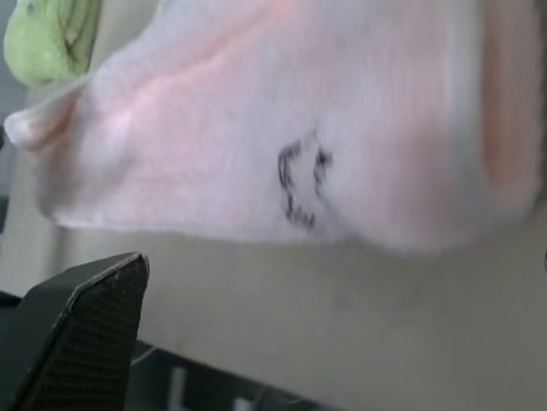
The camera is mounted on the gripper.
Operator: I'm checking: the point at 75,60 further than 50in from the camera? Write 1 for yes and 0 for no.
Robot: 0
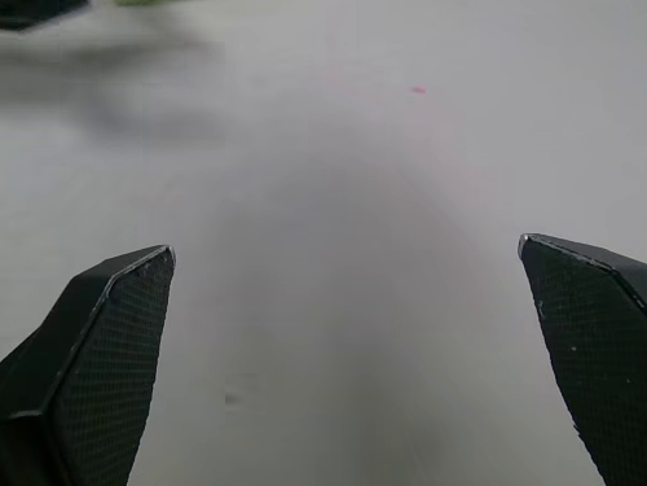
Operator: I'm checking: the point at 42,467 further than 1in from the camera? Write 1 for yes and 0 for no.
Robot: 1
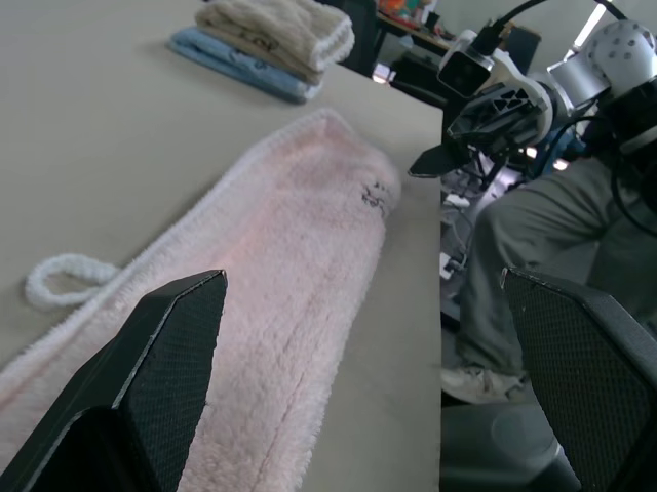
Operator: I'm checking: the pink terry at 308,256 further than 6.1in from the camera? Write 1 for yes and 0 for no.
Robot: 1
